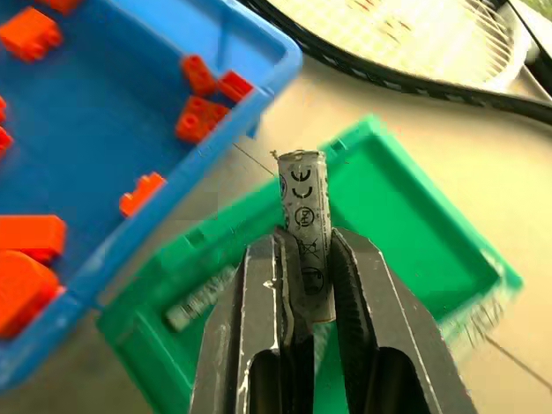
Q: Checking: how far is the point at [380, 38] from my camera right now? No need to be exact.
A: 312 mm
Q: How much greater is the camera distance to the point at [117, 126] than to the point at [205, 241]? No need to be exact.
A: 65 mm
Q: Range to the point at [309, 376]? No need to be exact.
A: 66 mm
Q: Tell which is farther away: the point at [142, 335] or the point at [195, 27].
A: The point at [195, 27]
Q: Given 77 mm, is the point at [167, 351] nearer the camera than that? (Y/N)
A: N
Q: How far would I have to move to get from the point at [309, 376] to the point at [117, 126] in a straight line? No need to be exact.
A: 215 mm
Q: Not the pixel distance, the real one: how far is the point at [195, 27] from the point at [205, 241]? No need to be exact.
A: 161 mm
